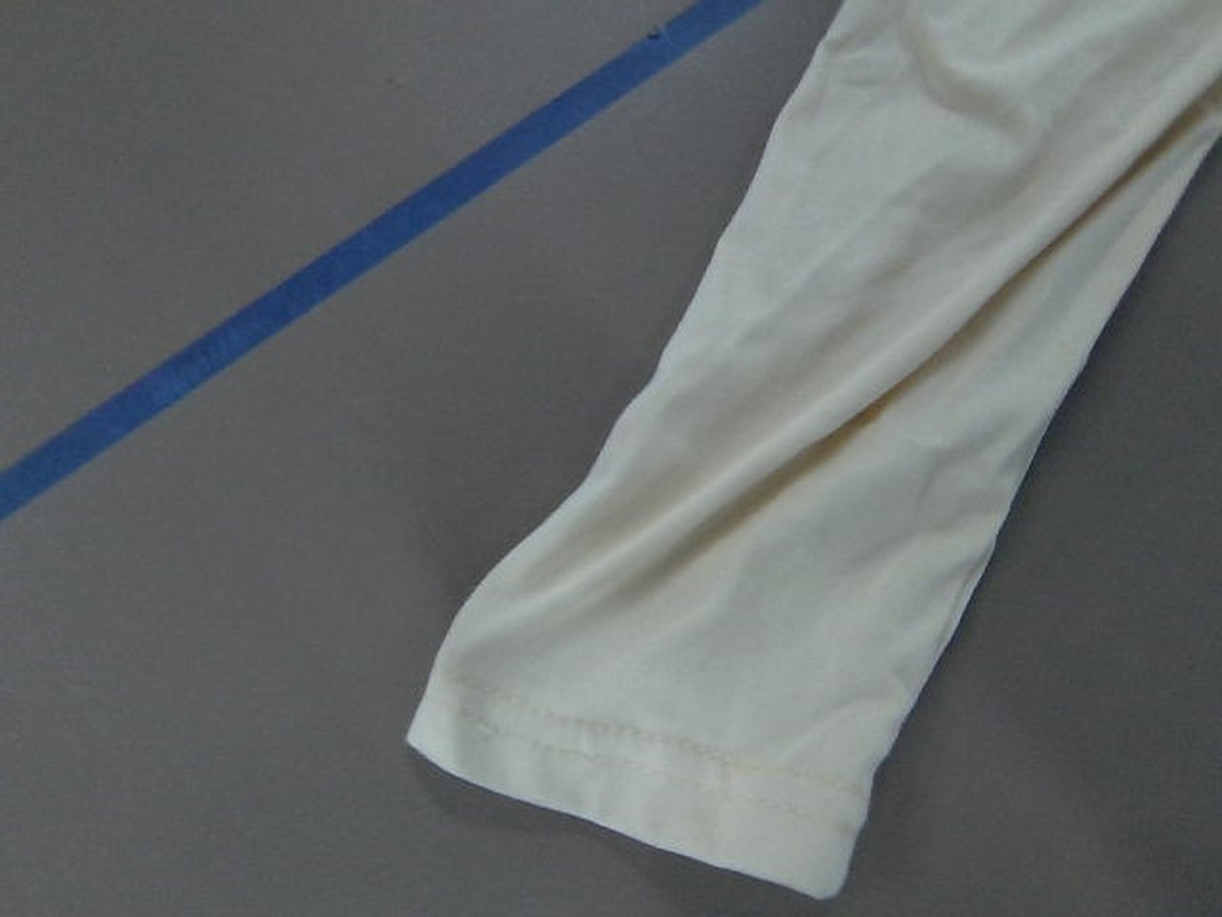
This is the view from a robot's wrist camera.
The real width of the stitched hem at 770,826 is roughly 2.0 centimetres.
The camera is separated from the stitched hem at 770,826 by 18.0 centimetres.
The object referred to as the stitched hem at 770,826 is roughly 9.2 centimetres long.
